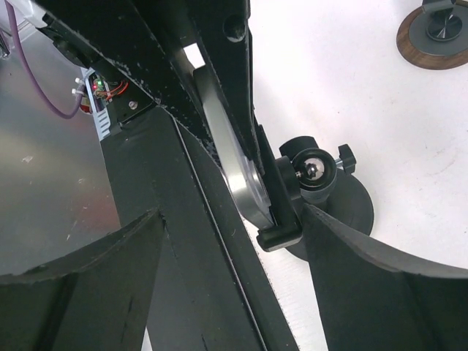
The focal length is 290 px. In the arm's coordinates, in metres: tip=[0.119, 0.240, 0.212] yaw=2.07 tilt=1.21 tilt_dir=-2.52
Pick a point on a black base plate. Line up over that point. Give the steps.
Black base plate: at (348, 202)
Where the gripper would land: (286, 243)
Offset right in the picture ≈ 0.071 m
Offset up in the picture ≈ 0.041 m
Picture right, in the arm's axes = (cos(yaw), sin(yaw)) = (cos(2.07), sin(2.07)) = (-0.479, 0.878)
Picture up, in the arm's axes = (-sin(yaw), cos(yaw)) = (-0.878, -0.479)
Move = offset right × picture right + offset up × picture up = 0.071 × (-0.479, 0.878) + 0.041 × (-0.878, -0.479) = (-0.070, 0.043) m
New position = tip + move = (0.119, 0.240) + (-0.070, 0.043) = (0.049, 0.283) m
Distance to move = √((-0.070)² + 0.043²) = 0.082 m
Lined up to begin with (within 0.02 m)? 0.082 ≥ 0.02, so no
